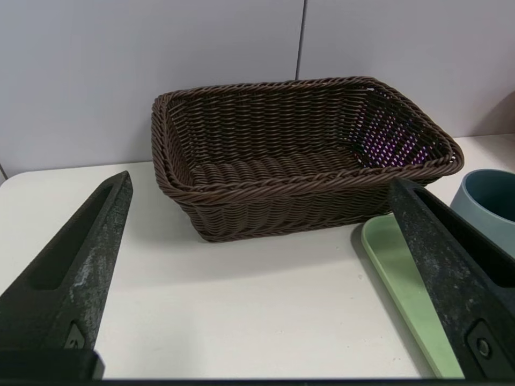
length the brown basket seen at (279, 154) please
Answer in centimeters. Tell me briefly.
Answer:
It's 29.4 centimeters long.
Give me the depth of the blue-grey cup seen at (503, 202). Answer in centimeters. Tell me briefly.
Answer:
That's 30.2 centimeters.
